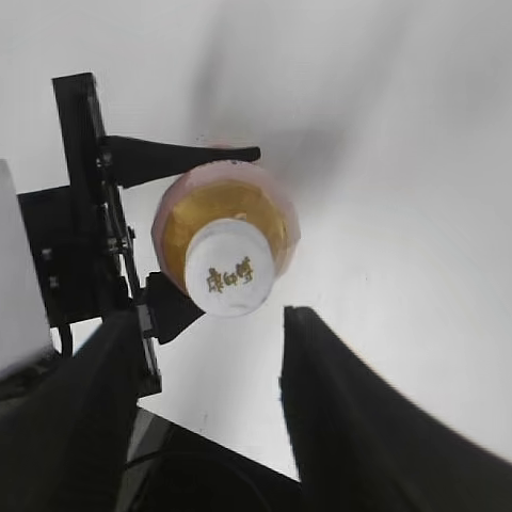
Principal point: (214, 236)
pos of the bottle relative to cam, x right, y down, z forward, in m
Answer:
(0.004, -0.002, 0.177)
